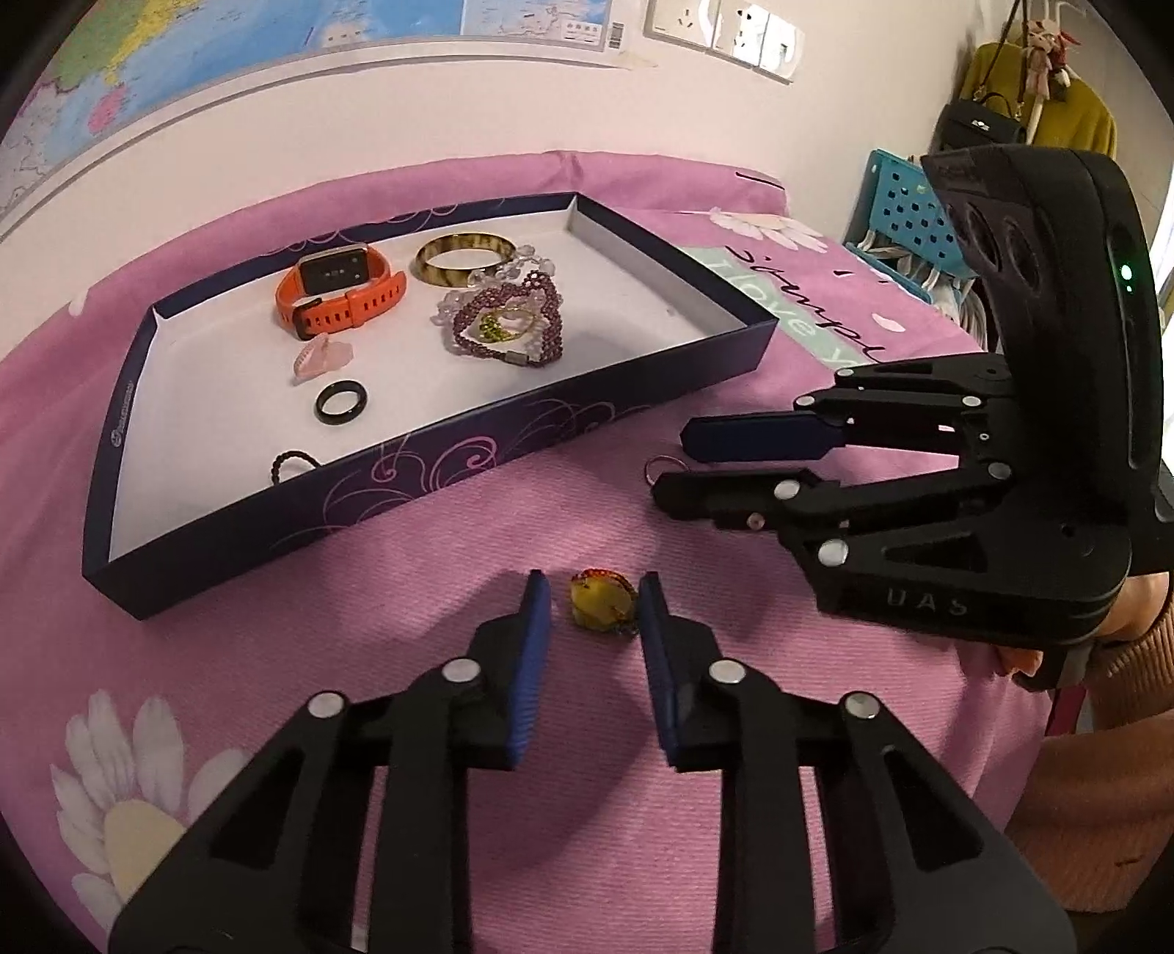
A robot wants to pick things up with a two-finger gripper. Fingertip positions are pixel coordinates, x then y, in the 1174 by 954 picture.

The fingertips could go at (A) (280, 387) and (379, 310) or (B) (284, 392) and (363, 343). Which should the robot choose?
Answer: B

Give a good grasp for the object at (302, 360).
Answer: [[267, 412], [373, 327]]

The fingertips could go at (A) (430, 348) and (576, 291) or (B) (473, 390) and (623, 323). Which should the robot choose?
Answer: A

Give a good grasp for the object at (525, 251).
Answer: [[448, 302], [577, 312]]

